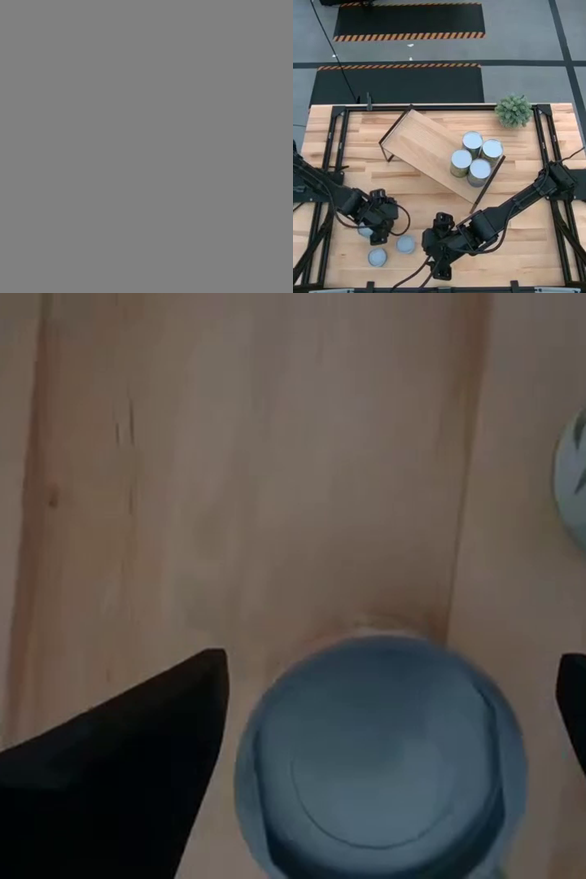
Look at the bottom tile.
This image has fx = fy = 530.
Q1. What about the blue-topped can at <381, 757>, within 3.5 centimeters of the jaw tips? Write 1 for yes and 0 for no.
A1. 1

